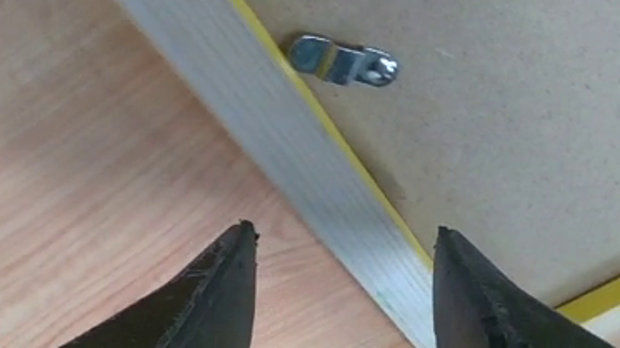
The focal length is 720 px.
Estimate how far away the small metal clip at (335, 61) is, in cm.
14.8
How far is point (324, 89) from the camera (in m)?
0.15
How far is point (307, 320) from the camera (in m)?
0.20
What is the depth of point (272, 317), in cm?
19.4
